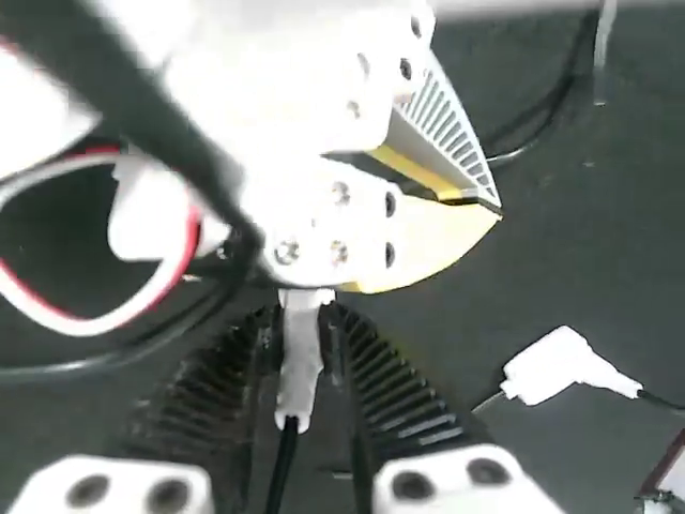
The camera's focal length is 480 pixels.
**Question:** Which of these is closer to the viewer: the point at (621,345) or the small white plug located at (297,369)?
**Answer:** It's the small white plug located at (297,369).

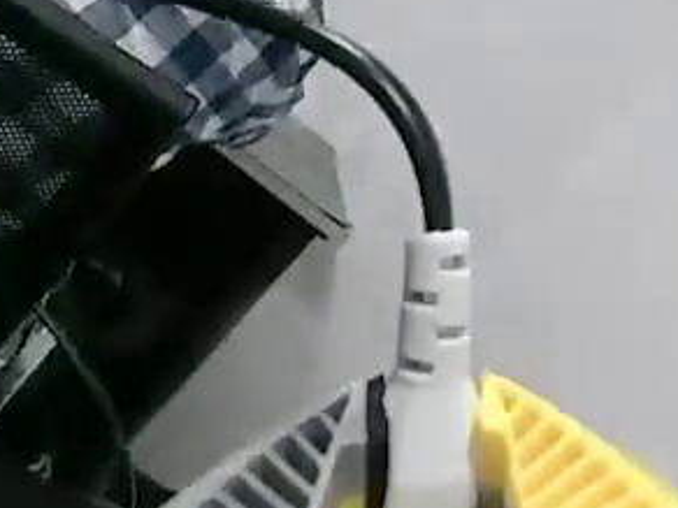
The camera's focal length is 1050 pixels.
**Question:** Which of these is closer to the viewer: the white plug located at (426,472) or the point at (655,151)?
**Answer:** It's the white plug located at (426,472).

